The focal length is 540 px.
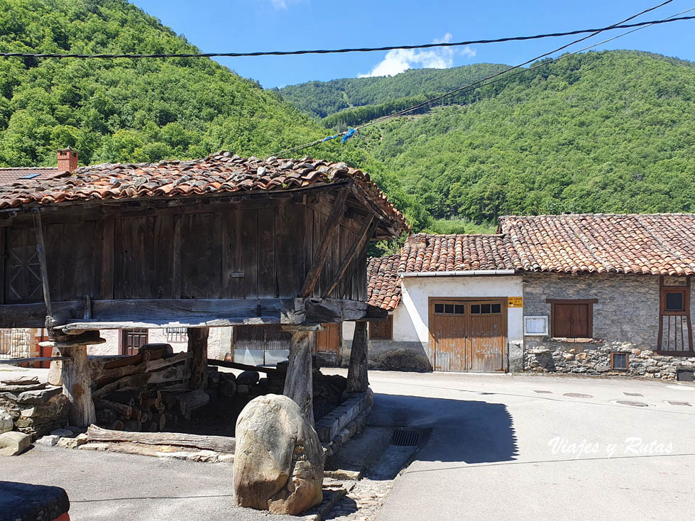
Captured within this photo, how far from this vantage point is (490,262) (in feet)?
53.4

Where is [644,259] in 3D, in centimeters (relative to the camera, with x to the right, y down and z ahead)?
(866, -3, 1578)

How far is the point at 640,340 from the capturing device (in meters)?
15.6

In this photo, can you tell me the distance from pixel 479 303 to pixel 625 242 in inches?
206

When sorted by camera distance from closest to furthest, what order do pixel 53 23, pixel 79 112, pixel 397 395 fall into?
pixel 397 395 → pixel 79 112 → pixel 53 23

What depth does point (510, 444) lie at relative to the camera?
8.35 meters

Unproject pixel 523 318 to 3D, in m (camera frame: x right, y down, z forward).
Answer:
(5.21, 1.71, 16.03)

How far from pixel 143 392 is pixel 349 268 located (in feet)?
13.0

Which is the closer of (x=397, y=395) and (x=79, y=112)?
(x=397, y=395)

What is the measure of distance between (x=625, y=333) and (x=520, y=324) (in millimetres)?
2906

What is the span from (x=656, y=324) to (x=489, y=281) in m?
4.79

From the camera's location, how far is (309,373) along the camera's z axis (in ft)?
22.9

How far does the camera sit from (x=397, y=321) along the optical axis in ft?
55.7

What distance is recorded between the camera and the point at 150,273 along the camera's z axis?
7057 mm

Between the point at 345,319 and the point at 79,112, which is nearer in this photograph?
the point at 345,319

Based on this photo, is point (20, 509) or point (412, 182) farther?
point (412, 182)

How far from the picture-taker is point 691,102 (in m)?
47.1

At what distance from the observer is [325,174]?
238 inches

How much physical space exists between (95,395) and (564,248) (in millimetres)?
13946

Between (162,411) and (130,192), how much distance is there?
4.24 meters

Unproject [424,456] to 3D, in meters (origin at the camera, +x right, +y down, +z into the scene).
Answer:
(1.13, 2.86, 7.89)

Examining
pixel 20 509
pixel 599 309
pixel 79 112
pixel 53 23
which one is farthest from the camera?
pixel 53 23

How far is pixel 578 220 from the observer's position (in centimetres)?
1938
